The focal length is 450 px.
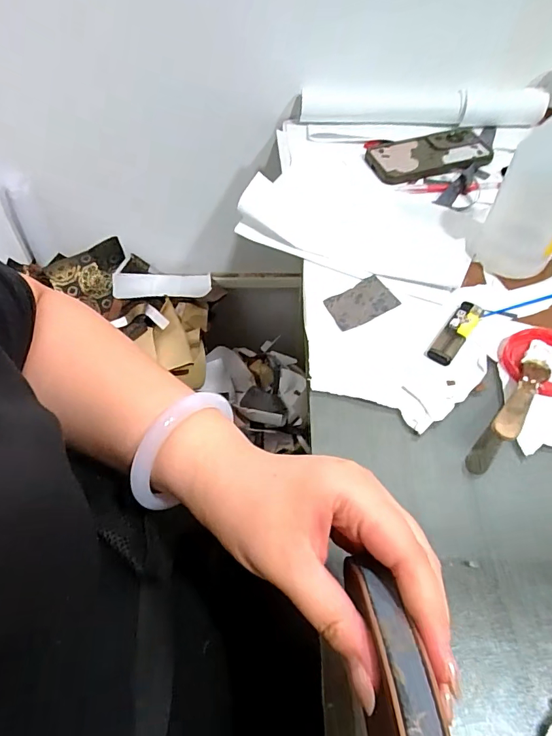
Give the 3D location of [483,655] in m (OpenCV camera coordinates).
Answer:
(0.131, 0.182, 0.283)

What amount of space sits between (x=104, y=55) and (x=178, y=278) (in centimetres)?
41.7

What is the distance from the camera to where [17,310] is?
0.30 m

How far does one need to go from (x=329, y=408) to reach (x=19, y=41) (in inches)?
23.27

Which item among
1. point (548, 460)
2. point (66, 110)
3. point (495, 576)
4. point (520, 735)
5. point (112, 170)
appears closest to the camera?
point (520, 735)

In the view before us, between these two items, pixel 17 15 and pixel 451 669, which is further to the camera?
pixel 17 15

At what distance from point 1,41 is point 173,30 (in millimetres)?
263

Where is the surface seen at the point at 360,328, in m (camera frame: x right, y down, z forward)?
(0.082, -0.039, 0.437)

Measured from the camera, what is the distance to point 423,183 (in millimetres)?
579

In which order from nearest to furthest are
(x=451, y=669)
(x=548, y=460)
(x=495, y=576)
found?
(x=451, y=669)
(x=495, y=576)
(x=548, y=460)

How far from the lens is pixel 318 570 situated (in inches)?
8.26

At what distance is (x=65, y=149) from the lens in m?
0.73

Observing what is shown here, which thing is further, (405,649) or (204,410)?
(204,410)

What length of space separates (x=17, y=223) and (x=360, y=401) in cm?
79.2

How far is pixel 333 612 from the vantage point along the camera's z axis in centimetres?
19.9

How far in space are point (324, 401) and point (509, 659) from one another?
21.7 centimetres

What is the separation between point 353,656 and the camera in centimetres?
18.9

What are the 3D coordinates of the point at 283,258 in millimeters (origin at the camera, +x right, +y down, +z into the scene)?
(16, -232, 946)

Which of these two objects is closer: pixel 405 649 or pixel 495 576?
pixel 405 649

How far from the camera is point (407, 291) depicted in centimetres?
46.3

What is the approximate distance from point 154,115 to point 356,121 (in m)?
0.31

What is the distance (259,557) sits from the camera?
0.22 metres

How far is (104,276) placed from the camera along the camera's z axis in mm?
895
